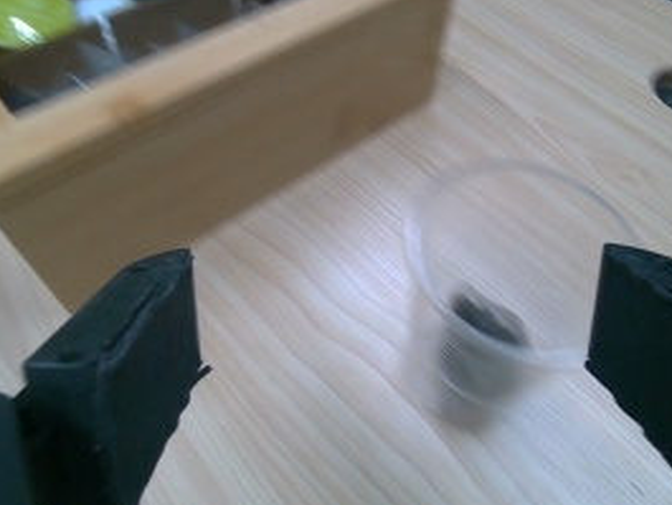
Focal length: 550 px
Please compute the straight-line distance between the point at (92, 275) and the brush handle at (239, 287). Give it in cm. Not in the image.
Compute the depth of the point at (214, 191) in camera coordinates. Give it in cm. 25.3
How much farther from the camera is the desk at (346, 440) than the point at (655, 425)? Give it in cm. 13.9
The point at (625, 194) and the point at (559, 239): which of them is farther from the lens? point at (625, 194)
